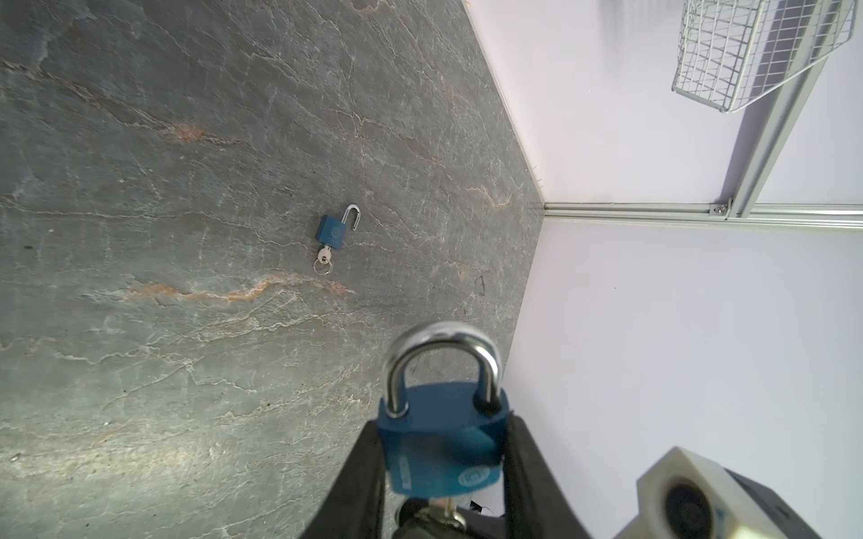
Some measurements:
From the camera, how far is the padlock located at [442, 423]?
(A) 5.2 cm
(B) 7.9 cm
(B)
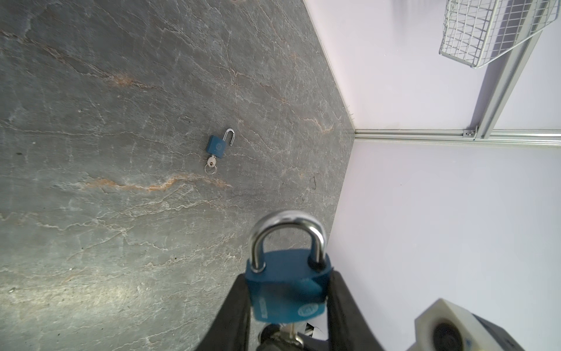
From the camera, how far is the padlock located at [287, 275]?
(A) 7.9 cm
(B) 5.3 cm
(A)
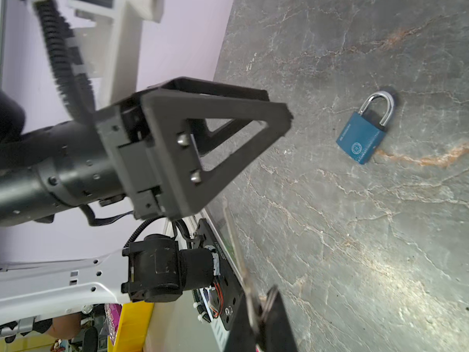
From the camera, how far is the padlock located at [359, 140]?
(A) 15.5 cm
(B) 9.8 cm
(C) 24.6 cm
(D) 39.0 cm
(C)
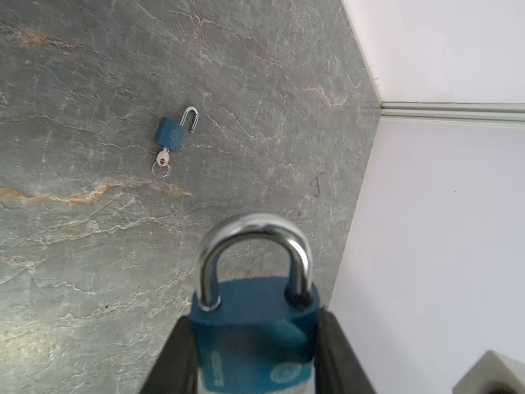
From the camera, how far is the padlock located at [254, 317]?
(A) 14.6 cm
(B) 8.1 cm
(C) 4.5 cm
(B)
